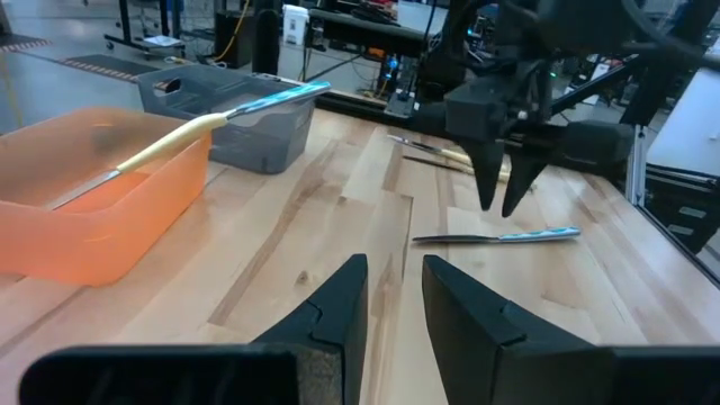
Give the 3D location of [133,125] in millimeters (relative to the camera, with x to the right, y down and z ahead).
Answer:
(-242, -85, 381)

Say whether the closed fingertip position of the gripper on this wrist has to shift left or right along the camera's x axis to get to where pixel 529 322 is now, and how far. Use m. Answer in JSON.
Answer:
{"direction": "right", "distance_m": 0.020}

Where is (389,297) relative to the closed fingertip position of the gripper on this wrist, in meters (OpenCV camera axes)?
(0.012, 0.058, 0.199)

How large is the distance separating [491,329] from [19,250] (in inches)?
11.99

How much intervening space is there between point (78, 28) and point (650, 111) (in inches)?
248.53

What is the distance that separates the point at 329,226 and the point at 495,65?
0.22 meters

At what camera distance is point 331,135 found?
24.42 inches

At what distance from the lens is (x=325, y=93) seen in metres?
0.78

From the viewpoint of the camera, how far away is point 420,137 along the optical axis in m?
0.70

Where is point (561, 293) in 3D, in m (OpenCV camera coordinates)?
(0.196, 0.086, 0.358)

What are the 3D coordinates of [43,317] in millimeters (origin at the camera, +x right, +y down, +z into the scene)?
(-205, 72, 231)

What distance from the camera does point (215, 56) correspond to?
15.556ft

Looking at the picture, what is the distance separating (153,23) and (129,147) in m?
5.88

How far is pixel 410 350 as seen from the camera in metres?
0.26

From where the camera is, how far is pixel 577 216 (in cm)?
52.5

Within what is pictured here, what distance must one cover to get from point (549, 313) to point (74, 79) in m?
4.31

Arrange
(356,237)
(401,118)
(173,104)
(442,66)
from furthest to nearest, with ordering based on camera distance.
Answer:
(401,118), (442,66), (173,104), (356,237)

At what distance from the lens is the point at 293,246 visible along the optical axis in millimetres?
341

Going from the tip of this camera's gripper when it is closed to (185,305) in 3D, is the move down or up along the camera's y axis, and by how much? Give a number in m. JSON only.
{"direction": "down", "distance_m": 0.052}

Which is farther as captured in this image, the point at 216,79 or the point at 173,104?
the point at 216,79

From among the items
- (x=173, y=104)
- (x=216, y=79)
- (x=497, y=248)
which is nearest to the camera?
(x=497, y=248)

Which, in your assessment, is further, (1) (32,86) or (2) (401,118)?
(1) (32,86)

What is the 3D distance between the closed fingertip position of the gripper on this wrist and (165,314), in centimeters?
21.2

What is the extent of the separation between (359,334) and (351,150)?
0.51 meters

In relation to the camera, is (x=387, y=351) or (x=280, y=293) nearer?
(x=387, y=351)

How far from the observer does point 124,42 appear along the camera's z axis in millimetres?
4442

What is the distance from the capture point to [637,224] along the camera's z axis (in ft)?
1.77
